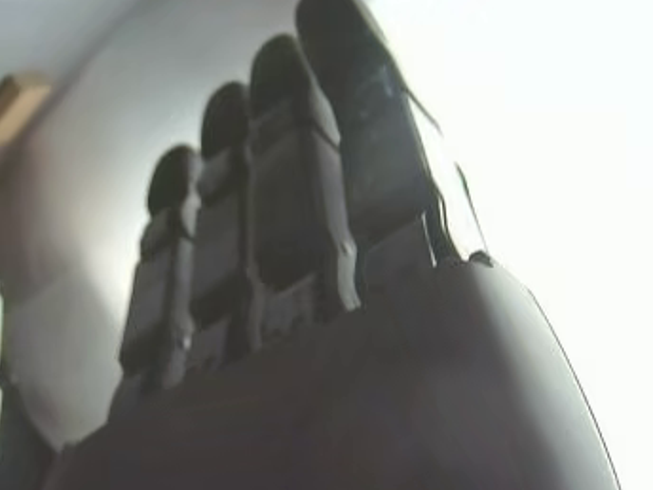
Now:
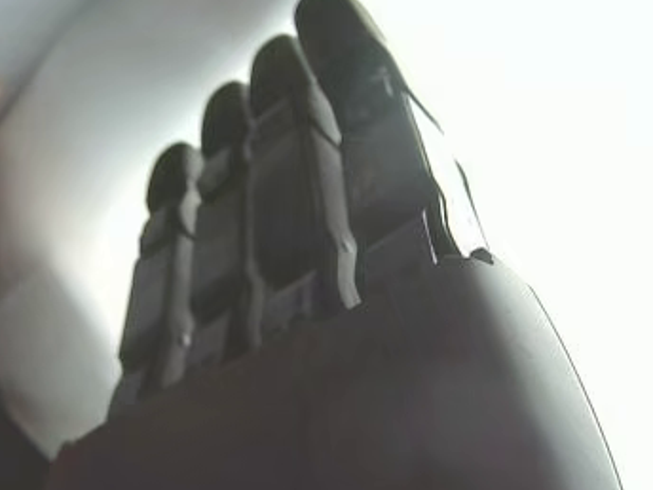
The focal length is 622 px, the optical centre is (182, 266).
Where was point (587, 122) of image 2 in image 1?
[638, 140]
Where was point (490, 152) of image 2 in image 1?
[540, 167]
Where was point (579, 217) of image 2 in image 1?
[625, 234]
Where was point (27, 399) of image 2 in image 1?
[49, 400]
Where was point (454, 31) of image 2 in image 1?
[511, 46]
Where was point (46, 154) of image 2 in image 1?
[87, 153]
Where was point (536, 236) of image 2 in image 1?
[581, 251]
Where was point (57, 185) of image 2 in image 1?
[96, 184]
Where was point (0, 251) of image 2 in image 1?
[32, 249]
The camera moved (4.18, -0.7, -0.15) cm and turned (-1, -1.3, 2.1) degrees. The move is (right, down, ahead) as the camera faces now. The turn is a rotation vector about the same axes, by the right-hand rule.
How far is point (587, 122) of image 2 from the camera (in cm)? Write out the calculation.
Match in image 1: (638, 140)
Lens distortion: small
With the camera's turn undone = (638, 140) rotated by (1, 1.3, -2.1) degrees = (657, 109)
Parallax in x = 657 - 587 = 70 px
Pixels from centre = 657 - 182 = 475 px
Depth = (focal length · move right - pixels from centre · move ahead) / parallax = (622 · 4.18 - 475 · (-0.15)) / 70 = (2599.96 - (-71.25)) / 70 = 2671.21 / 70 = 38.2 cm
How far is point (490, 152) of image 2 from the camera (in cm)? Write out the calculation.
Match in image 1: (540, 167)
Lens distortion: small
With the camera's turn undone = (540, 167) rotated by (1, 1.3, -2.1) degrees = (556, 141)
Parallax in x = 556 - 490 = 66 px
Pixels from centre = 556 - 182 = 374 px
Depth = (focal length · move right - pixels from centre · move ahead) / parallax = (622 · 4.18 - 374 · (-0.15)) / 66 = (2599.96 - (-56.1)) / 66 = 2656.06 / 66 = 40.2 cm
